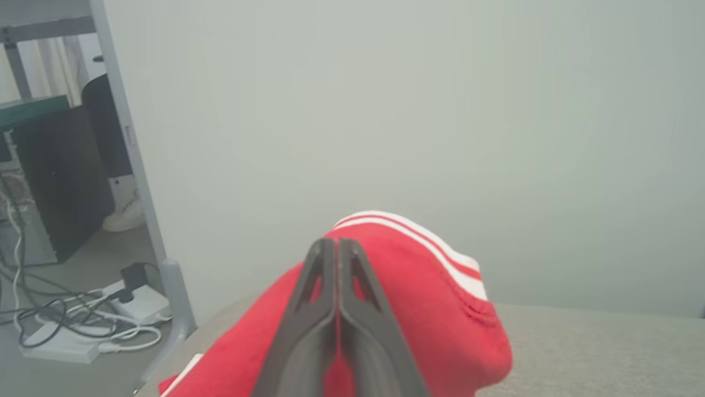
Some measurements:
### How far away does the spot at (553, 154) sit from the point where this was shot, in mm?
Approximately 582 millimeters.

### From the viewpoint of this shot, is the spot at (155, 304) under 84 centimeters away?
No.

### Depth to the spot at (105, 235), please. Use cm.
Approximately 159 centimeters.

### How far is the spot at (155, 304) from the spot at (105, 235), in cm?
Approximately 69 centimeters.

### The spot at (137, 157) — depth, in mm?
Approximately 717 millimeters.

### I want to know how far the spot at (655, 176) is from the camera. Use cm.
Approximately 56 centimeters.

